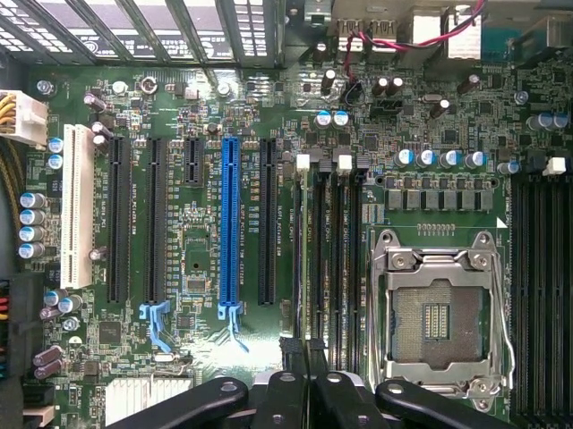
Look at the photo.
Q1. What's the camera's distance to the CPU socket seen at (436, 308)? (in inches) Return JSON.
A1. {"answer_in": 7.8}

Q2. Give me the direct distance from the motherboard seen at (269, 99) to the CPU socket seen at (436, 308). (in inches) Return JSON.
A2. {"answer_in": 6.0}

Q3. What's the depth to the motherboard seen at (269, 99)? (in inches) Return JSON.
A3. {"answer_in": 7.9}

Q4. Is it the case that the surface at (116, 90) lies farther from the camera than the surface at (262, 40)? Return JSON.
A4. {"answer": true}

Q5. Give the depth of the surface at (55, 107) relative to the camera. (in inches) Return JSON.
A5. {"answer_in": 7.8}

